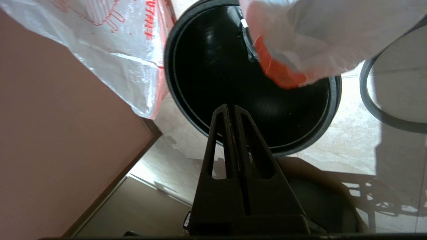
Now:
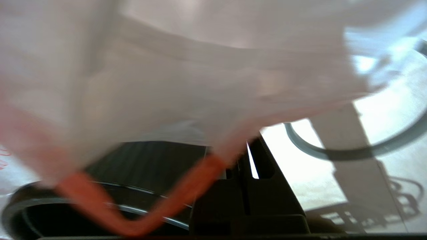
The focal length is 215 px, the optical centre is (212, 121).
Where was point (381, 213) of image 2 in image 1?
[401, 200]
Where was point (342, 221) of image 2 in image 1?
[358, 194]
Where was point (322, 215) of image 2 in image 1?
[343, 182]
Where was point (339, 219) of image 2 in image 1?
[356, 191]
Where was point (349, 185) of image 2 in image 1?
[386, 159]
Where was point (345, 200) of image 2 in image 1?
[374, 173]
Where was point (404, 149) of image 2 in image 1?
out of view
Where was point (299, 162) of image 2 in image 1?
[352, 119]
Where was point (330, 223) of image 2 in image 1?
[346, 192]
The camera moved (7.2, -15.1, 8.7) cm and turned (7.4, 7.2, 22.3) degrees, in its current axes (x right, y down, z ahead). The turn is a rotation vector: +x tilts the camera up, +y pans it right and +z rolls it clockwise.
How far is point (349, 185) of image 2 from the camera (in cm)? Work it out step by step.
Match in image 1: (386, 159)
Lens distortion: small
Corrected for the turn = (386, 159) rotated by (-7.4, -7.2, -22.3) degrees = (353, 123)
Parallax in y = 123 - 185 = -62 px
Pixels from centre = 123 - 121 = 2 px
Depth = (focal length * move down - pixels from centre * move ahead) / parallax = (215 * (-15.1) - 2 * 8.7) / (-62) = (-3246.5 - 17.4) / (-62) = -3263.9 / (-62) = 52.6 cm
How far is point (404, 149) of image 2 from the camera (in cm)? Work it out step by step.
Match in image 1: out of view, so can't triangulate
Depth ≈ 42.8 cm
